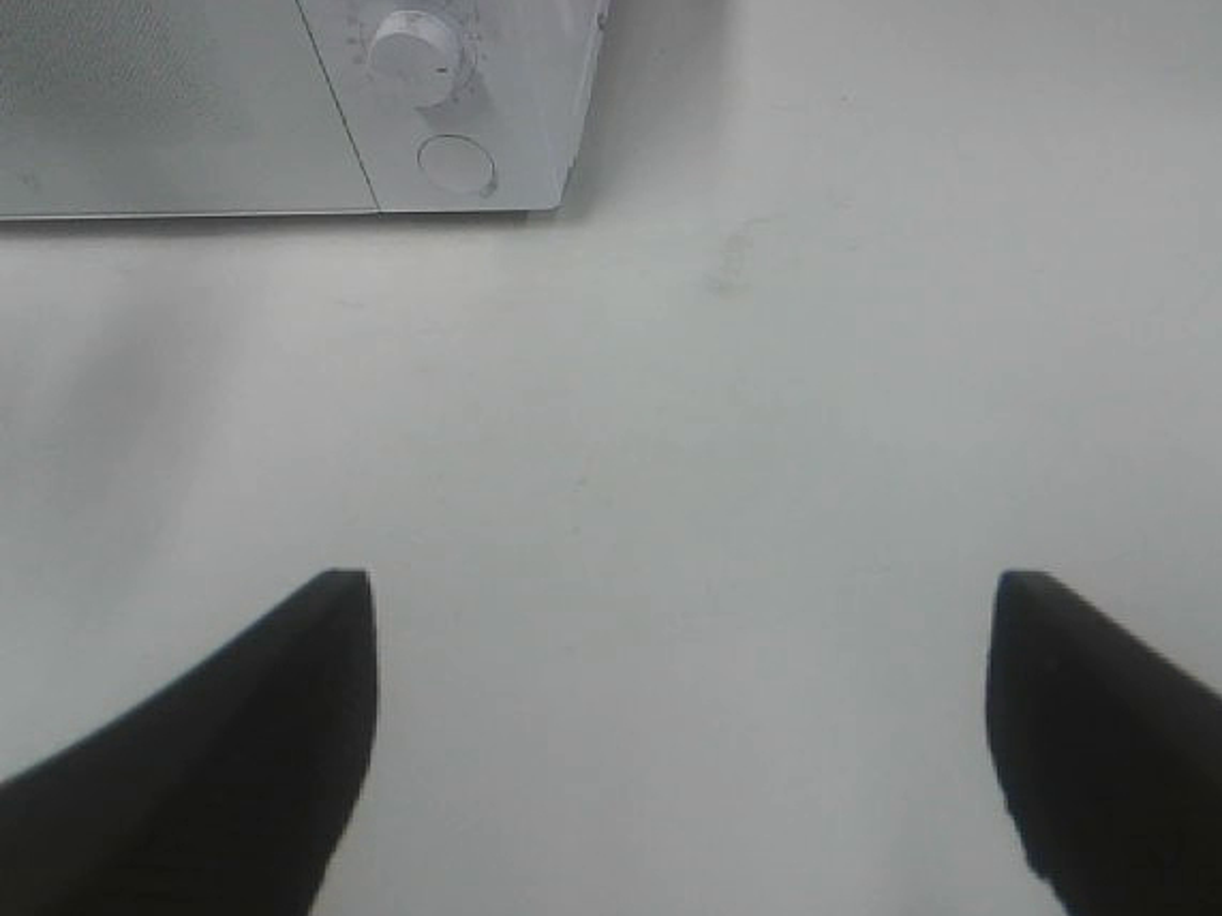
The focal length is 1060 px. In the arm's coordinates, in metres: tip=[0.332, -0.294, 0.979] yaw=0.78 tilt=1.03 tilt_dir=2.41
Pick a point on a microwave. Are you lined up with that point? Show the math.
Microwave: at (257, 88)
Going straight down, the gripper lands: below the image
Offset right in the image ≈ -0.203 m
Offset up in the image ≈ 0.353 m
Image right, in the arm's axes = (cos(yaw), sin(yaw)) = (cos(0.78), sin(0.78)) = (0.711, 0.703)
Image up, in the arm's axes = (-sin(yaw), cos(yaw)) = (-0.703, 0.711)
Move = offset right * image right + offset up * image up = -0.203 * (0.711, 0.703) + 0.353 * (-0.703, 0.711) = (-0.392, 0.108) m
Goal = tip + move = (0.332, -0.294) + (-0.392, 0.108) = (-0.060, -0.186) m
Length of the move = sqrt((-0.392)^2 + 0.108^2) = 0.407 m
Lined up (within 0.02 m)? 0.407 >= 0.02, so no
